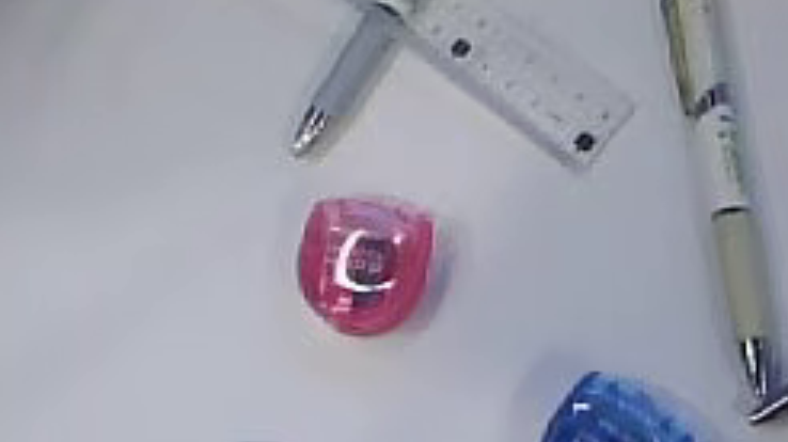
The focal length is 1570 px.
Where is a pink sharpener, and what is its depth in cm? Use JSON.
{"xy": [369, 248], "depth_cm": 46.3}
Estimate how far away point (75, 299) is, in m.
0.491
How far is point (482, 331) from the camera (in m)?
0.470
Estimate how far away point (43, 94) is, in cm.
51.8
